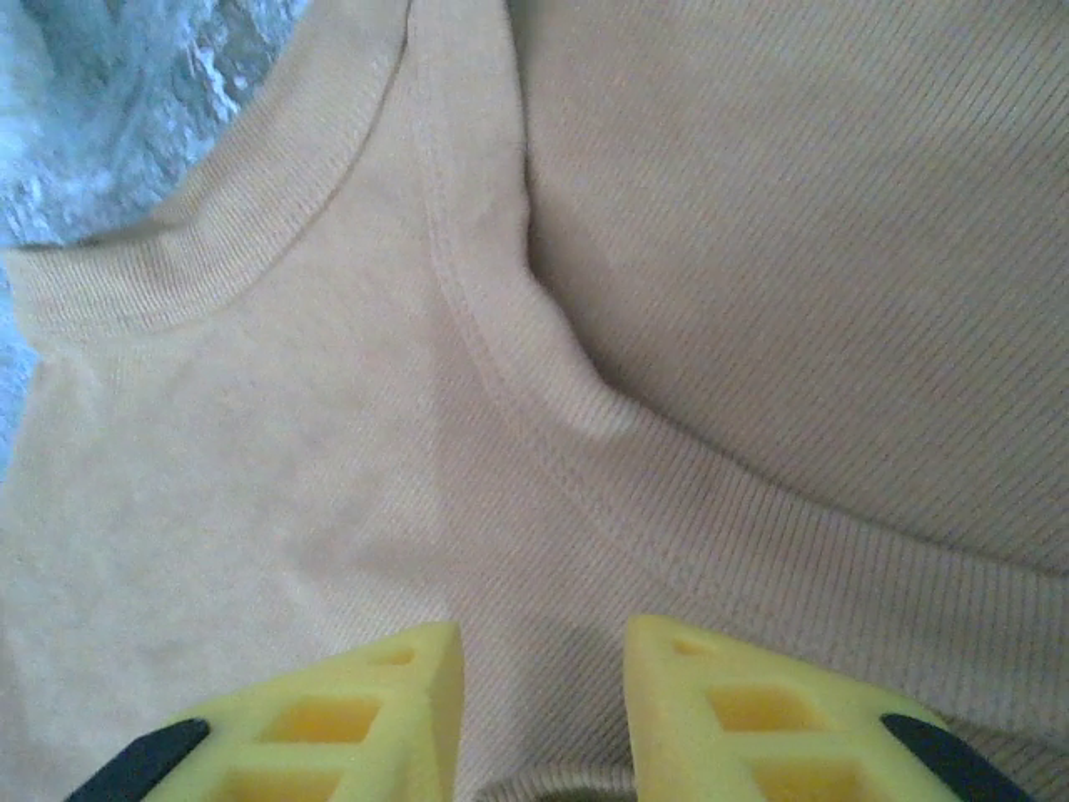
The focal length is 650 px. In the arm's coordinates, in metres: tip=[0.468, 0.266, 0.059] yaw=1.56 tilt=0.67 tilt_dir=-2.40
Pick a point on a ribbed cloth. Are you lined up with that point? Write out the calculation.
Ribbed cloth: pixel (324, 426)
Going straight down, the gripper lands at: (636, 587)
Gap right in the picture ≈ -0.080 m
Gap up in the picture ≈ 0.033 m
Picture right, in the arm's axes = (cos(yaw), sin(yaw)) = (cos(1.56), sin(1.56)) = (0.011, 1.000)
Picture up, in the arm's axes = (-sin(yaw), cos(yaw)) = (-1.000, 0.011)
Move = gap right × picture right + gap up × picture up = -0.080 × (0.011, 1.000) + 0.033 × (-1.000, 0.011) = (-0.034, -0.080) m
New position = tip + move = (0.468, 0.266) + (-0.034, -0.080) = (0.434, 0.186) m
Distance to move = √((-0.034)² + (-0.080)²) = 0.087 m
Lined up (within 0.02 m)? 0.087 ≥ 0.02, so no
